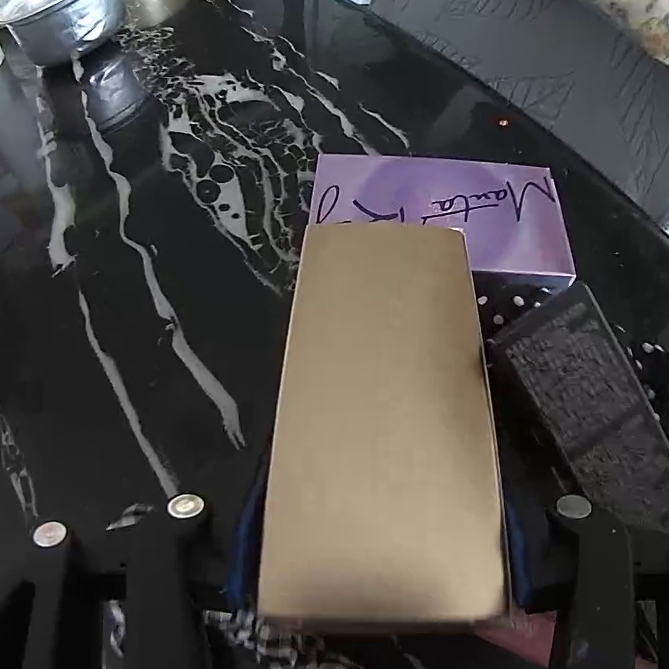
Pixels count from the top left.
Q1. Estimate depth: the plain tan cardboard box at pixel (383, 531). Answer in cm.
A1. 7.6 cm

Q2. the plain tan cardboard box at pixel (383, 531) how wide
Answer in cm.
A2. 4.4 cm

